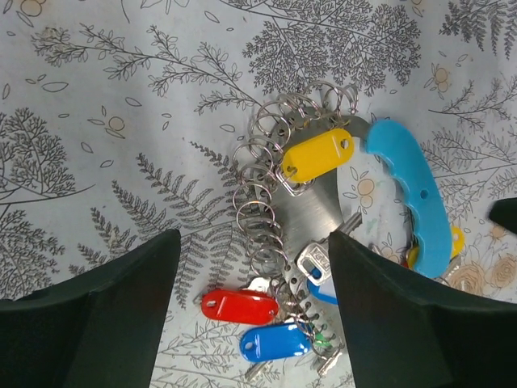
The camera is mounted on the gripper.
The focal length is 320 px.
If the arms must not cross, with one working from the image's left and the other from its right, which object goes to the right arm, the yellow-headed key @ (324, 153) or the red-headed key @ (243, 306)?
The yellow-headed key.
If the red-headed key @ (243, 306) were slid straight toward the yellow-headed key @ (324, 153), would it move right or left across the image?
Right.
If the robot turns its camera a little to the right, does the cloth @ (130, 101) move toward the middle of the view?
No.
